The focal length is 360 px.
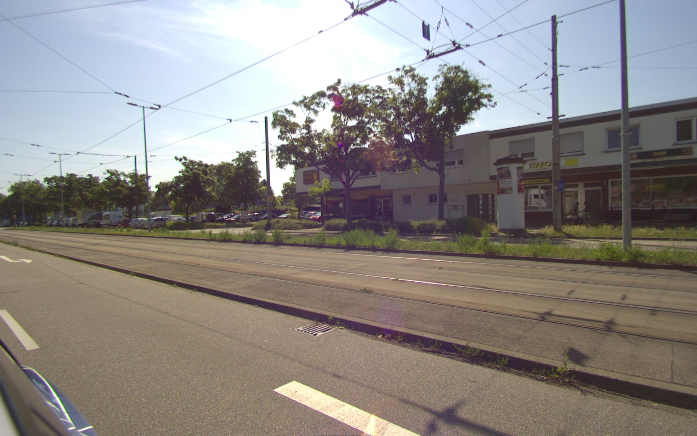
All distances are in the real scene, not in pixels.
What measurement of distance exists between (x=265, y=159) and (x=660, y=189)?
30.0 m

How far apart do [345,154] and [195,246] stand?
13.8m

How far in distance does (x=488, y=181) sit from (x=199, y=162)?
3635 centimetres

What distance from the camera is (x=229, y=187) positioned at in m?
48.1

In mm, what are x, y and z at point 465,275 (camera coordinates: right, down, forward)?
(2685, 1250, 7968)

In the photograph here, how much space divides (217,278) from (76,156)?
2000 centimetres

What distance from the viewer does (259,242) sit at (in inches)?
698

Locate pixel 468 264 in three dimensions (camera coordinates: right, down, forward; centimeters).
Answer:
(331, 123, 958)

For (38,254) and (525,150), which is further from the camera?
(525,150)

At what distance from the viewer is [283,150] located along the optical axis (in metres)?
26.2

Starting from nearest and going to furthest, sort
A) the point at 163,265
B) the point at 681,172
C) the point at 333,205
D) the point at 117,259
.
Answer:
the point at 163,265
the point at 117,259
the point at 681,172
the point at 333,205

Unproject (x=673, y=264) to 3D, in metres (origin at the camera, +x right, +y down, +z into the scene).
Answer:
(7.11, 1.00, 7.79)

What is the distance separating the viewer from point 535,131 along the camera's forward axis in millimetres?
25174

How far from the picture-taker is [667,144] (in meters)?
20.8

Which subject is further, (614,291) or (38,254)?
(38,254)

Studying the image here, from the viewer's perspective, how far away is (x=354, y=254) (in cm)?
1271

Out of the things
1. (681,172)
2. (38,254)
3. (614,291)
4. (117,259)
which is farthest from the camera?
(681,172)

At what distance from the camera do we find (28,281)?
9411 mm

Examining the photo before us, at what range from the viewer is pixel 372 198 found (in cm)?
3729

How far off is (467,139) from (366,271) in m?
22.7

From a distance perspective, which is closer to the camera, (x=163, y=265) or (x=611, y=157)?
(x=163, y=265)

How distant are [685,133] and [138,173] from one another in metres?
68.7

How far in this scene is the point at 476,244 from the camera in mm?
11796
